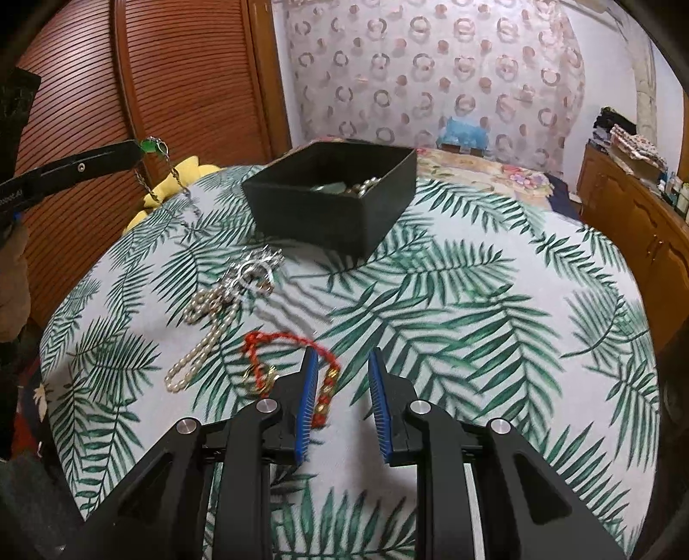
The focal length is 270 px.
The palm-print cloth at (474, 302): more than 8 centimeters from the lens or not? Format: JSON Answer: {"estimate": true}
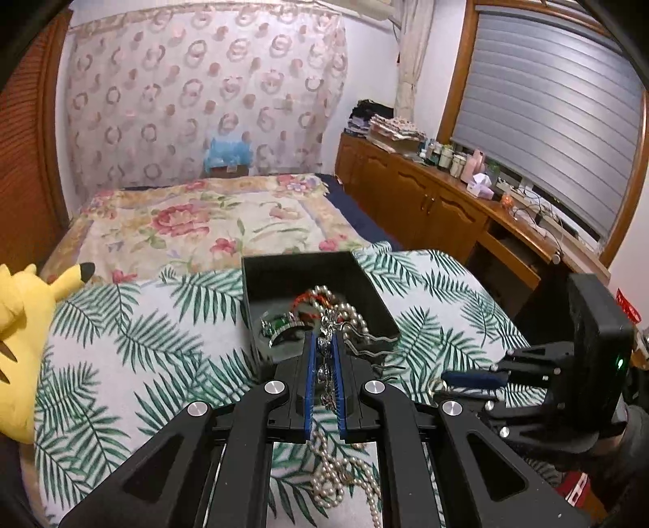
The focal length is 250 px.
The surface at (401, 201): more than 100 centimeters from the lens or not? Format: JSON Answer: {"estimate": true}
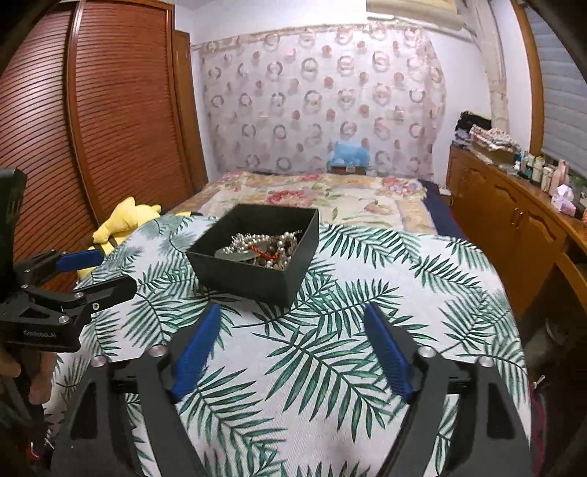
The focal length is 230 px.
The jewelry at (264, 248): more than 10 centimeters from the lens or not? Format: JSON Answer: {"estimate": true}
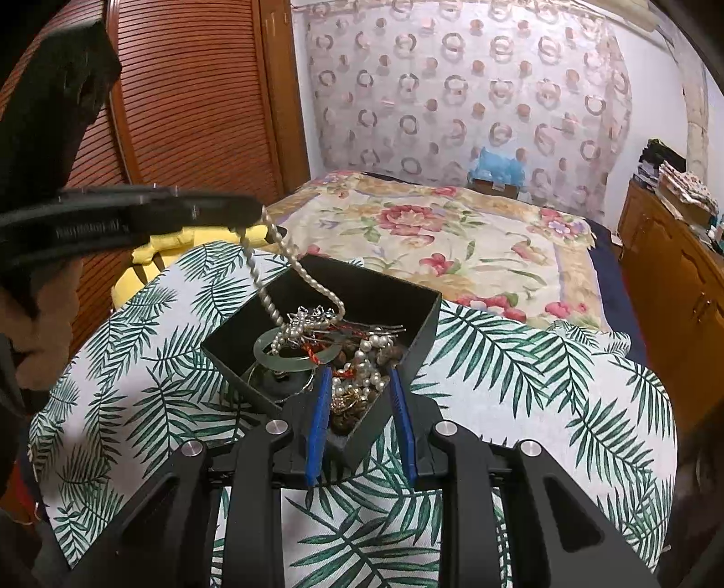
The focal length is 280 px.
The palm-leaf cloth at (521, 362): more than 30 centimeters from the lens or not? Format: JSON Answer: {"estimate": false}
